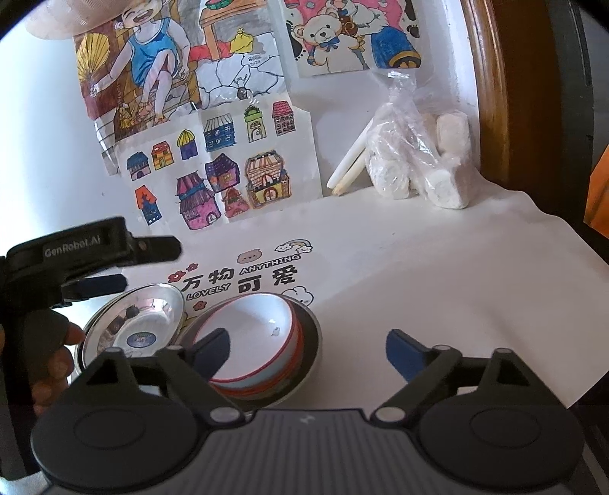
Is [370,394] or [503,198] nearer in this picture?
[370,394]

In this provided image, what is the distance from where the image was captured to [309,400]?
0.683 feet

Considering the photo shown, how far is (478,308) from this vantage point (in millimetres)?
240

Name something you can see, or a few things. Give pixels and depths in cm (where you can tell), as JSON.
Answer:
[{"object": "steel dish", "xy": [310, 343], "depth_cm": 20.2}, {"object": "white mat", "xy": [438, 286], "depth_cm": 28.2}, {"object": "white bowl", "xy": [253, 335]}, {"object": "steel plates", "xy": [133, 324], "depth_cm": 31.2}]

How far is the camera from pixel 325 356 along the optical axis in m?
0.24

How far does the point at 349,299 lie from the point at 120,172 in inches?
18.64

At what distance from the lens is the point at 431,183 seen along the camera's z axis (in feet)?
1.31

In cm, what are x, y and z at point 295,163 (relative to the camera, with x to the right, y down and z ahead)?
(-2.4, -18.4, 49.9)

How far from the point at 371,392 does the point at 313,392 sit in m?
0.05

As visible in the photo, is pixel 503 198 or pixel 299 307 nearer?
pixel 299 307

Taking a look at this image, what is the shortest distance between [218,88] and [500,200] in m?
0.52

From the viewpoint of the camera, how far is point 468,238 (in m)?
0.34

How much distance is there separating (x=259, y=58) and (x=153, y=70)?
7.45 inches

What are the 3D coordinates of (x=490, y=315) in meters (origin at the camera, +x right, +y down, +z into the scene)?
(0.175, 0.050, 0.229)

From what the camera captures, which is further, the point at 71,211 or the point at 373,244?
the point at 71,211

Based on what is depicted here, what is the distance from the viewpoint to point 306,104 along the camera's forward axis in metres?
0.44

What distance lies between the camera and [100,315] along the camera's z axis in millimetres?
302

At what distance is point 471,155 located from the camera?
15.01 inches
